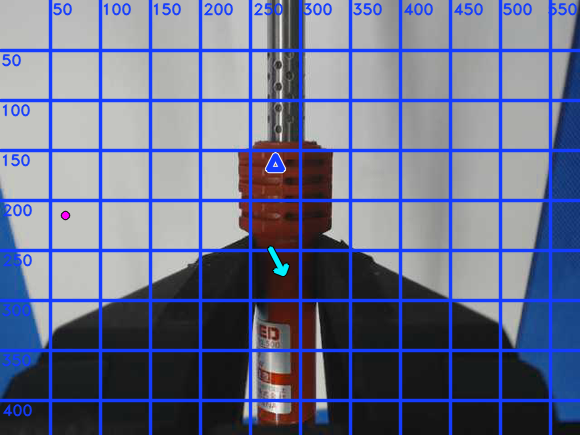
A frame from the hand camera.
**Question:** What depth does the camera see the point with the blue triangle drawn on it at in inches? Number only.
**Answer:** 5.7

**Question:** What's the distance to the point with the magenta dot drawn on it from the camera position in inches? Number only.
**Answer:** 9.3

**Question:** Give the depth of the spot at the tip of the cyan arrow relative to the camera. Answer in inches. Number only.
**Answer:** 5.9

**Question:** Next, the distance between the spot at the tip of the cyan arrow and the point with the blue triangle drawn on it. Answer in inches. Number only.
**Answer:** 1.1

